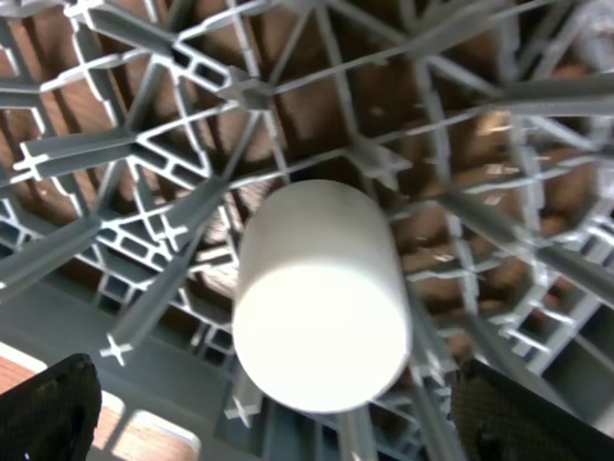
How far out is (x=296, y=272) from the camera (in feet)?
0.417

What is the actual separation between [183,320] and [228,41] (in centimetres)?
15.7

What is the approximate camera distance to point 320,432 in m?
0.246

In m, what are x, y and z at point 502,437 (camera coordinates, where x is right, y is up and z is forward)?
(0.036, -0.039, 0.080)

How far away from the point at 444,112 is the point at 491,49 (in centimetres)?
3.4

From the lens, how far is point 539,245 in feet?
0.463

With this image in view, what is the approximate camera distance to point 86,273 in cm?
23.7

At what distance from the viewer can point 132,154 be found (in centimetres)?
20.4

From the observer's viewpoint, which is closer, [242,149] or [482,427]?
[482,427]

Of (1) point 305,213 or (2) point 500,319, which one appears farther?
(2) point 500,319

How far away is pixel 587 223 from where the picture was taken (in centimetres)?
22.0

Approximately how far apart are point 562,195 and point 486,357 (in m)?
0.095

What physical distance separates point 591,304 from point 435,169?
11.1 cm

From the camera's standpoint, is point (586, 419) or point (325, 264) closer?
point (325, 264)

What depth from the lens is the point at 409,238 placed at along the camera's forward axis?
0.237 metres

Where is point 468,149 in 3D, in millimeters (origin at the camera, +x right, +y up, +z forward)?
(83, 42, 222)

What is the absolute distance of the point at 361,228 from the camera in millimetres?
150

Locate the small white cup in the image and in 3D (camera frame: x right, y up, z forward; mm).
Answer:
(320, 297), at (4, -21, 128)

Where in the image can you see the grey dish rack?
[55,192]
